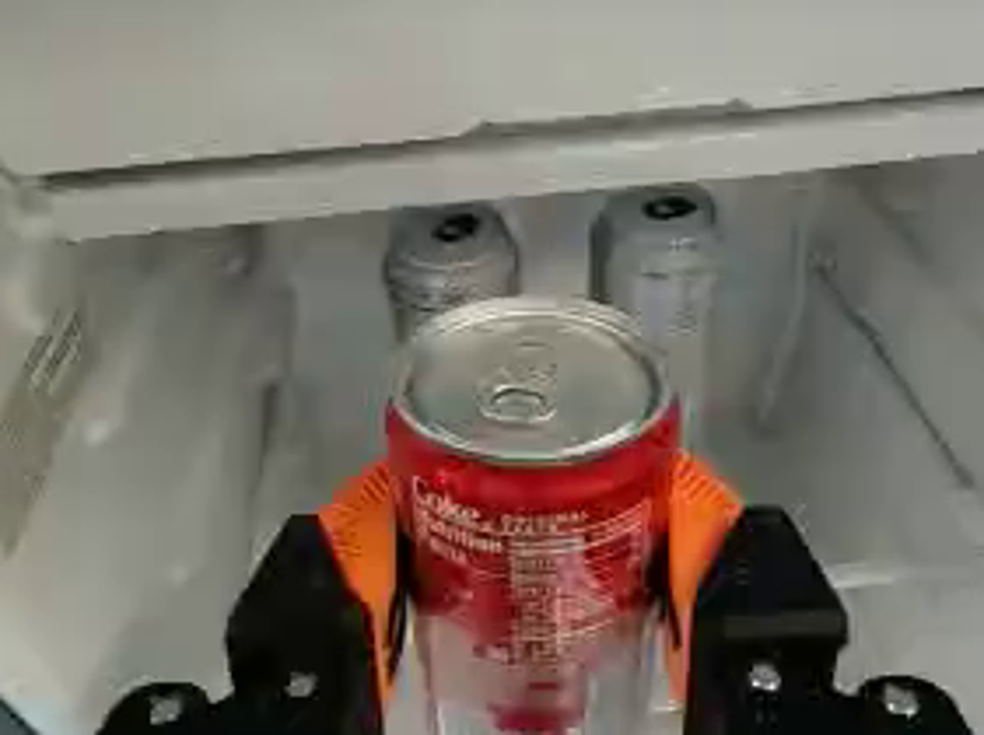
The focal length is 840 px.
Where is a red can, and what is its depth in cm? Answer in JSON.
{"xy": [537, 414], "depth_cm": 15.5}
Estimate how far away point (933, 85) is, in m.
0.25
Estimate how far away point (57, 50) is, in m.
0.20
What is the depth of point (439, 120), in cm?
22.9
